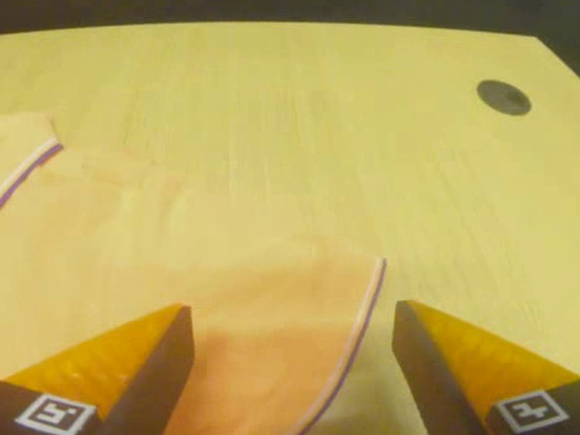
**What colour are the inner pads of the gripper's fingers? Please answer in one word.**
Orange

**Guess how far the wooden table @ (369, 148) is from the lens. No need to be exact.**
267 mm

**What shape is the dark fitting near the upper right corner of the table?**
The dark fitting has a round shape, which appears oval from this angle.

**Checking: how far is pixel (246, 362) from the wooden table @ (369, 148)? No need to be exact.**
169 mm

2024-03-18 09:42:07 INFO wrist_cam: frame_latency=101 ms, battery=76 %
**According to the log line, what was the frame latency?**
The frame latency was 101 ms.

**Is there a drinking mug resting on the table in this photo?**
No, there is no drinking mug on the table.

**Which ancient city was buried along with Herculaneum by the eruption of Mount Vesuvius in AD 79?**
The ancient city of Pompeii was buried along with Herculaneum by that eruption.

